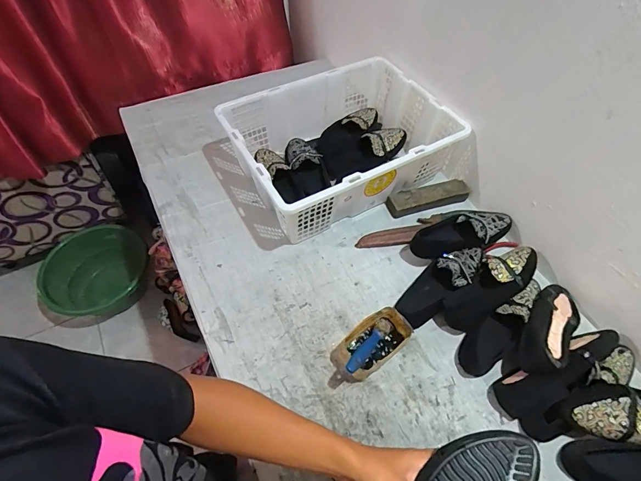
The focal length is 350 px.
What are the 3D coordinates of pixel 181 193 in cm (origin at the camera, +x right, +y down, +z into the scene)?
(-34.6, -11.7, 88.3)

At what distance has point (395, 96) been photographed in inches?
38.09

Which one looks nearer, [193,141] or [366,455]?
[366,455]

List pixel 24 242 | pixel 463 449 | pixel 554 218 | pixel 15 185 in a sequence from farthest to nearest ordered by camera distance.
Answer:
1. pixel 24 242
2. pixel 15 185
3. pixel 554 218
4. pixel 463 449

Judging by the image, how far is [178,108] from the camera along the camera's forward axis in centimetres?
107.0

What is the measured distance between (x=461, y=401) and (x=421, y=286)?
21.9 cm

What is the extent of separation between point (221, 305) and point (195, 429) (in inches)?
12.85

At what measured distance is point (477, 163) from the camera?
84.2cm

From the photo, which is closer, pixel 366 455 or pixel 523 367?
pixel 366 455

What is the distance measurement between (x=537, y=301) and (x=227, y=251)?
24.92 inches

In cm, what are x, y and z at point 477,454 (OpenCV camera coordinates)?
(17.8, 24.1, 40.0)

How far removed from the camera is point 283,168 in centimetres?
85.1

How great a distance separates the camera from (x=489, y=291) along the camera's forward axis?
70.3 cm

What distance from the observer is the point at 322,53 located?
144.2 centimetres

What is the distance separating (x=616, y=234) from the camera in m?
0.611

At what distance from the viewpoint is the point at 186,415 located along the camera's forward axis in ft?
1.282

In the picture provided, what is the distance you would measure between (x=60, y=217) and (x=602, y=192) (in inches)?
68.08

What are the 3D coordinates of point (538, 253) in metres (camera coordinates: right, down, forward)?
(0.464, 0.029, 0.754)

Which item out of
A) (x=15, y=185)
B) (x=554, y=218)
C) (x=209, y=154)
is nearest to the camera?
(x=554, y=218)

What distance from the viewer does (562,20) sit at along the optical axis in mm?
549

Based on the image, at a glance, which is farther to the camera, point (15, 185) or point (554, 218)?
point (15, 185)

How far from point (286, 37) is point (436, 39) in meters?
0.578

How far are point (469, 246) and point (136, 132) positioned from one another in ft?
3.169
